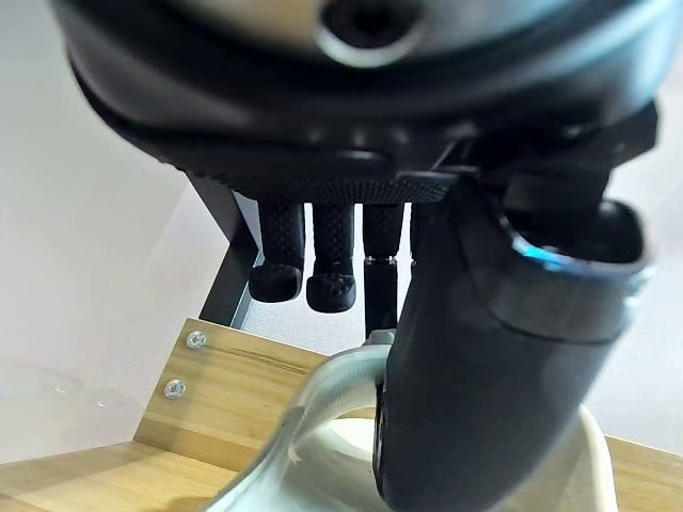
Query: depth of pixel (x=469, y=480)
Answer in cm.
Result: 6.5
Query: what depth is pixel (x=261, y=450) at
Answer in cm.
Result: 11.2
Query: Say the depth of pixel (x=191, y=349). Answer in cm.
Result: 26.6
Query: camera to pixel (x=221, y=442) distance pls
Answer in cm.
Result: 24.9
Query: Which is the more distant of pixel (x=312, y=184) and pixel (x=594, y=472)?
Result: pixel (x=594, y=472)
Query: Give the 3D distance separating pixel (x=261, y=450) and pixel (x=594, y=472). Answer in cm.
Result: 11.1
Query: Estimate depth: pixel (x=596, y=444). Answer in cm.
Result: 10.4
Query: If you stretched a string from pixel (x=312, y=184) straight to pixel (x=596, y=444), how long would it be? Answer in cm.
Result: 12.2
